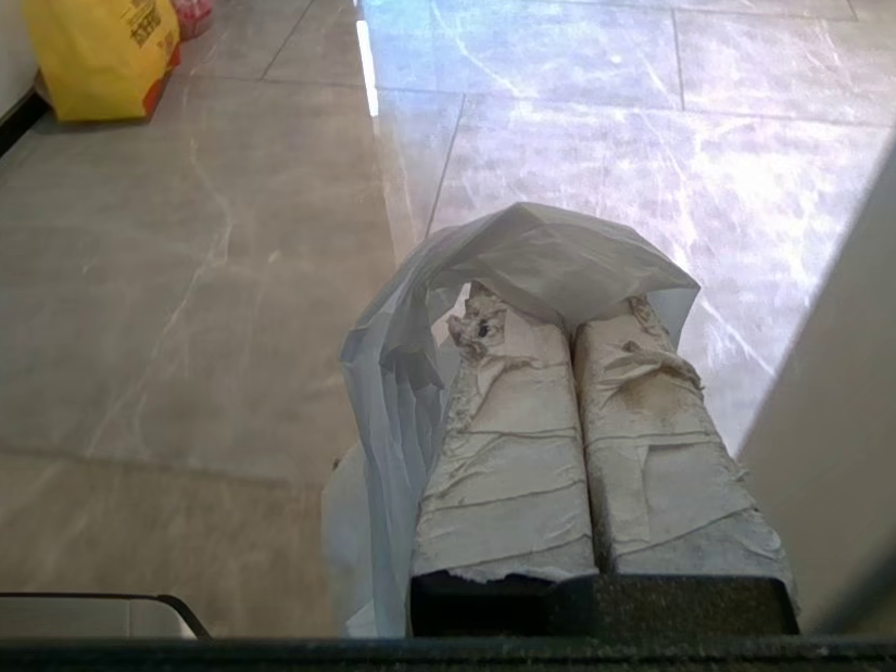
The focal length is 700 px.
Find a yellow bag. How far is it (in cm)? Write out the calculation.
Location: (100, 16)
Edge pixels: (38, 61), (175, 17)
Size in the image = sqrt((175 - 38)^2 + (61 - 17)^2) = 144 px
Physical size ≈ 25.8 cm
Depth = focal length * physical size / size in the image = 700 * 25.8 / 144 = 125.4 cm
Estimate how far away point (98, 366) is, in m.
0.917
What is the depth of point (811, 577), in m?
0.434
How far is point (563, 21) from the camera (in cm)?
155.6
